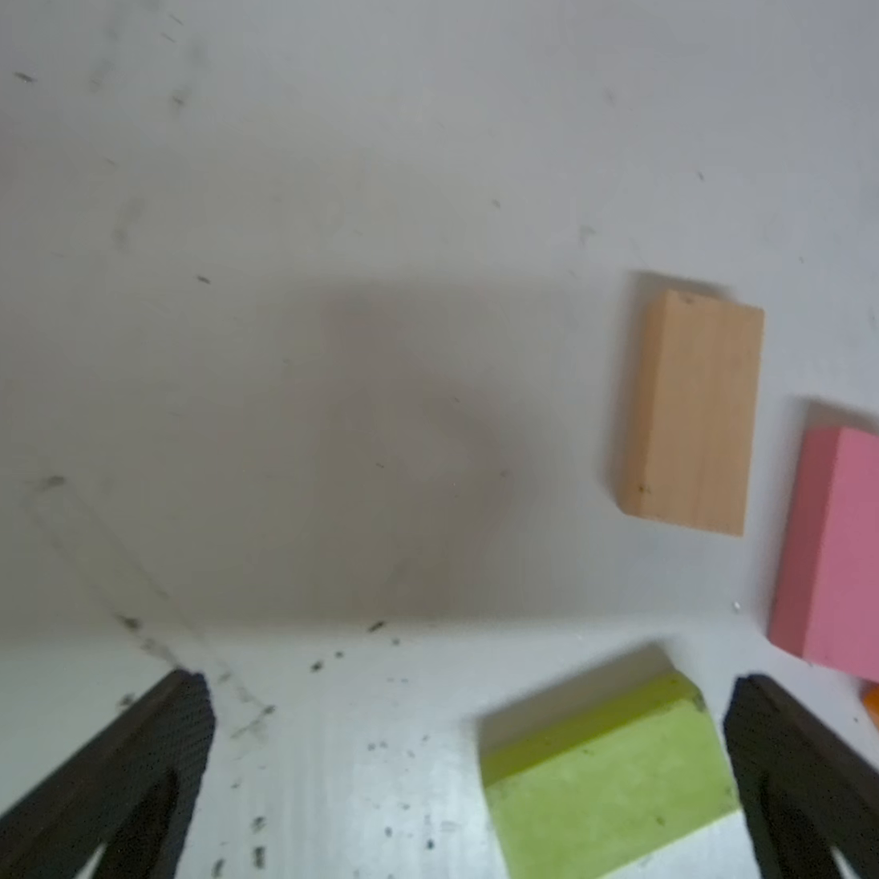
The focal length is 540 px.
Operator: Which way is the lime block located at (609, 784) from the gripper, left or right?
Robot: The answer is right.
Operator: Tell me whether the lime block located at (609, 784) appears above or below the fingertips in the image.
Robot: In the image, the lime block located at (609, 784) is below the fingertips.
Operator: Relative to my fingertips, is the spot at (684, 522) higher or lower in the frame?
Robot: In the frame, the spot at (684, 522) appears higher than the fingertips.
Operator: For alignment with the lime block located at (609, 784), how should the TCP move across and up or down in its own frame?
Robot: It's 1.3 in to the right and 2.1 in down.
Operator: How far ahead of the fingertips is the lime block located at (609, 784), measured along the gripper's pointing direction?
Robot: About 0.6 in.
